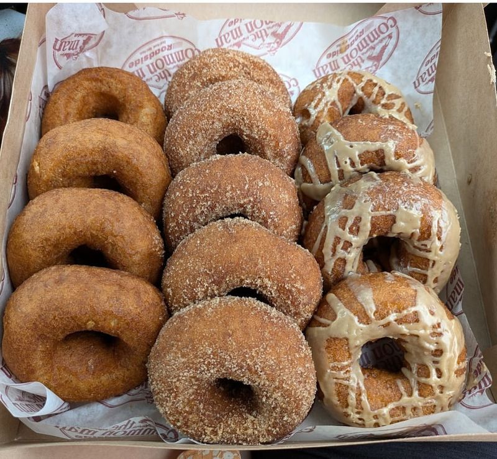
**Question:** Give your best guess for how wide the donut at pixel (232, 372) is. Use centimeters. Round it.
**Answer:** 9 cm

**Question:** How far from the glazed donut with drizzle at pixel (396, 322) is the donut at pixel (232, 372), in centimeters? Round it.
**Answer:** 9 cm

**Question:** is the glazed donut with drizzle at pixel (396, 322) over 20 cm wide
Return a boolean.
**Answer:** false

